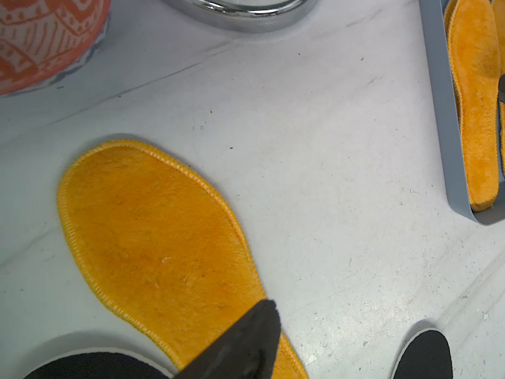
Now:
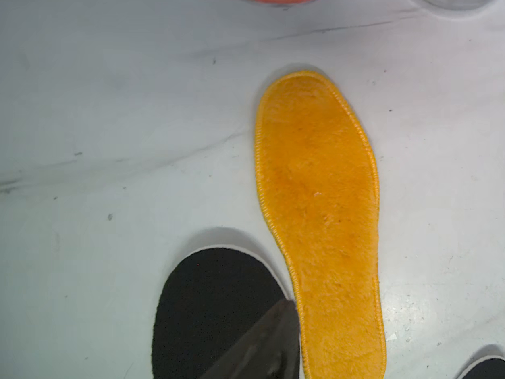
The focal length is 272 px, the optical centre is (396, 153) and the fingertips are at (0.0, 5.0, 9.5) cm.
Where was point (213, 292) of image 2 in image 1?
out of view
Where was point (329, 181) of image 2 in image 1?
[176, 242]
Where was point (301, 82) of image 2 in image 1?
[104, 156]
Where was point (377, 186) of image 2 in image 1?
[238, 226]
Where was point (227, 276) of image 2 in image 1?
out of view
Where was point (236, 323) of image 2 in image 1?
out of view
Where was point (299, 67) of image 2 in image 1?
[99, 141]
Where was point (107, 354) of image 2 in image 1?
out of view
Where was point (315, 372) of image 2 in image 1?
out of view
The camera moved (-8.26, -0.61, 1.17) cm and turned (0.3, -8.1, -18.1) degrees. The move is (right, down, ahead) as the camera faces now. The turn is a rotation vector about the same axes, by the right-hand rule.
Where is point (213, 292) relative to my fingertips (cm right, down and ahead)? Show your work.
In image 1: out of view, so can't triangulate
Depth: about 16.7 cm
Right of the camera: about -11.3 cm
Down from the camera: about 8.0 cm
Offset = (right, down, depth) - fingertips = (-11.3, 8.0, 16.7) - (0.0, 5.0, 9.5) = (-11.3, 3.0, 7.2) cm
Between the fingers? no
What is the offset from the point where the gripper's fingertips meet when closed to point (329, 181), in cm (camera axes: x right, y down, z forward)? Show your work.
In image 1: (176, 242)
Lens distortion: small
With the camera's turn undone = (176, 242) rotated by (-0.3, 8.1, 18.1) degrees = (218, 175)
Parallax in x = 218 - 329 = -111 px
Pixels from centre = 218 - 396 = -178 px
Depth = (focal length * move right - pixels from centre * move ahead) / parallax = (272 * (-8.26) - (-178) * 1.17) / (-111) = (-2246.72 - (-208.26)) / (-111) = -2038.46 / (-111) = 18.4 cm
Right of the camera = (x - centre x) * depth / focal length = (329 - 396) * 18.4 / 272 = -4.5 cm
Down from the camera = (y - centre y) * depth / focal length = (181 - 153) * 18.4 / 272 = 1.9 cm
Offset = (right, down, depth) - fingertips = (-4.5, 1.9, 18.4) - (0.0, 5.0, 9.5) = (-4.5, -3.1, 8.9) cm
Between the fingers? no
